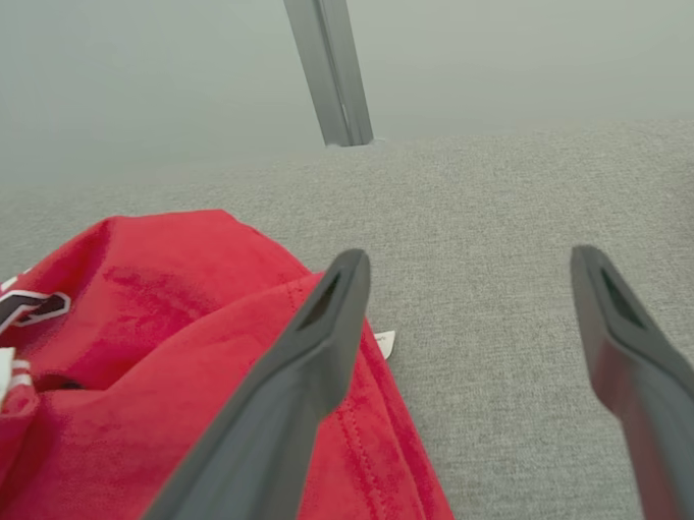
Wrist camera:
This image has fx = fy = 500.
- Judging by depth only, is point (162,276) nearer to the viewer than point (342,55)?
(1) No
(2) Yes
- 2
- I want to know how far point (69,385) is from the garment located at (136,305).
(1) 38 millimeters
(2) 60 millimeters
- 1
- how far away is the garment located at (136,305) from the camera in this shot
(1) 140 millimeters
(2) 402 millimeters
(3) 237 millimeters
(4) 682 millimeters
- 3
